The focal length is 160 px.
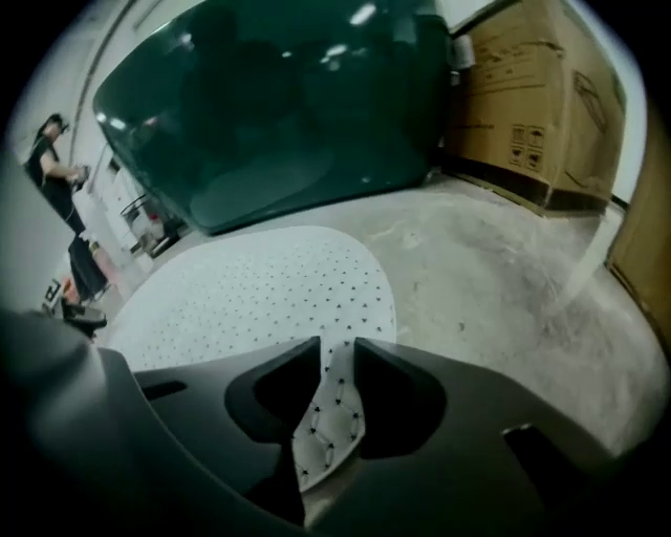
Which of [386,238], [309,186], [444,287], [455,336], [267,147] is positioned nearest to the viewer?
[455,336]

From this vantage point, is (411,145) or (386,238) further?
(411,145)

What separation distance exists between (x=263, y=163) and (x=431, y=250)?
14.71 inches

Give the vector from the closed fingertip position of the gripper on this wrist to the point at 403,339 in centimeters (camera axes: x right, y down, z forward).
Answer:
(6.1, 0.7, 0.7)

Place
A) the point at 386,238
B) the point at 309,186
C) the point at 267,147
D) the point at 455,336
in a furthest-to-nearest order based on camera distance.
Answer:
the point at 309,186
the point at 267,147
the point at 386,238
the point at 455,336

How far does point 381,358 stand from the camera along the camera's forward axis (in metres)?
0.075

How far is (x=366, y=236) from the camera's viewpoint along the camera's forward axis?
0.238 m

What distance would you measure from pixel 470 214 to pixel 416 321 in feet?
0.858

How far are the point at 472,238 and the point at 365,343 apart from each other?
0.221 meters

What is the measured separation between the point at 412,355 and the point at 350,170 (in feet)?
1.272

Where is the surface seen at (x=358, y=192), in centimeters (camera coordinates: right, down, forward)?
(6.1, -18.7, 39.5)

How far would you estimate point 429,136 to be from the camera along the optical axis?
0.301 meters

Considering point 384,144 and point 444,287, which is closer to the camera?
point 444,287

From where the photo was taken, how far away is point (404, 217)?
0.265 metres

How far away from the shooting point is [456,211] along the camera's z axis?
0.841 ft

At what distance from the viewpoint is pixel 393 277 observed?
16.1 centimetres

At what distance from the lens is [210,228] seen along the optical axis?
41.9 cm

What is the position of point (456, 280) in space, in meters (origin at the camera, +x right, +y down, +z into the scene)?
(0.127, 0.018, 0.142)

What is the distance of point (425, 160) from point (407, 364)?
0.486m

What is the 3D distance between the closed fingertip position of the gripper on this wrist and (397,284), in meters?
0.091

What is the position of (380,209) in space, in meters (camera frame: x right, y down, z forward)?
(0.094, -0.113, 0.314)

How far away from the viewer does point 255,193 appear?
35.6cm

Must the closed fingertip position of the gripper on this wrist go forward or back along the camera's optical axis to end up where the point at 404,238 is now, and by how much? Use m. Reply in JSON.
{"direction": "forward", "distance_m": 0.109}

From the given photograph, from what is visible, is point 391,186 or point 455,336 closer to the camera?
point 455,336

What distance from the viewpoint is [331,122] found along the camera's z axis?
0.264 meters

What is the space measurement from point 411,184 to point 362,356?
46.7cm

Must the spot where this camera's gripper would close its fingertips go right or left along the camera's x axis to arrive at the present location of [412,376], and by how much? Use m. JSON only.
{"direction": "right", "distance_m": 0.039}
